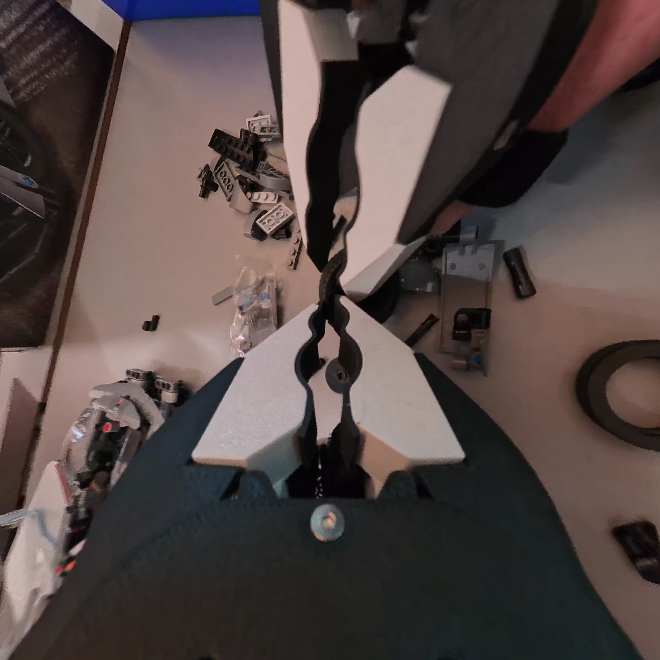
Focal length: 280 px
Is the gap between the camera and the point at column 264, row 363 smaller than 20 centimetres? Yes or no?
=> yes
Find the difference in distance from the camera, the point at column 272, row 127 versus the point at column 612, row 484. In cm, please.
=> ~8.3 centimetres
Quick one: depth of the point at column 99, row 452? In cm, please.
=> ~23.3 centimetres
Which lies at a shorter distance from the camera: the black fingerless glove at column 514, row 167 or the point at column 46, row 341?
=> the black fingerless glove at column 514, row 167
